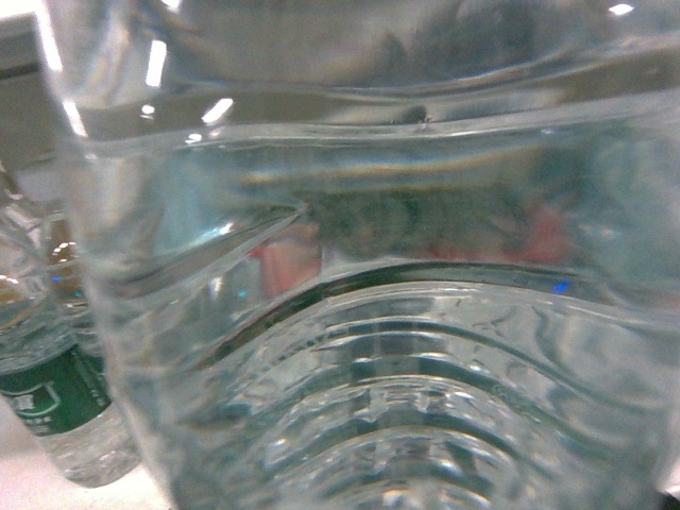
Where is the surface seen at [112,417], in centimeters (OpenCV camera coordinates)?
(-16.1, 10.7, 28.9)

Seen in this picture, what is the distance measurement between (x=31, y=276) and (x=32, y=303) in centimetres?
1.5

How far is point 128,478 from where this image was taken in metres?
0.304

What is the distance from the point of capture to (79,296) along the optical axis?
239 millimetres

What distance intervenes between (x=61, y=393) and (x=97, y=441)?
48mm

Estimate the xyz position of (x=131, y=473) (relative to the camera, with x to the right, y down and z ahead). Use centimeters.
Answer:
(-15.8, 15.6, 30.9)

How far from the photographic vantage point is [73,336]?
0.261 metres

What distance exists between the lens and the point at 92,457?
29.1 centimetres

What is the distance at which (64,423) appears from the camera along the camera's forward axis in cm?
27.0

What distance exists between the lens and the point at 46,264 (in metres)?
0.241

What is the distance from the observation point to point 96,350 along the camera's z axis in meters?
0.254

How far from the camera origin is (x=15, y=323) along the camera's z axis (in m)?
0.240

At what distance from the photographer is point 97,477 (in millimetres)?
299

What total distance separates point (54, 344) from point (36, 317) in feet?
0.068

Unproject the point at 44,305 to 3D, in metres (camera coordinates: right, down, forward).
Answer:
(-0.177, 0.026, 0.247)
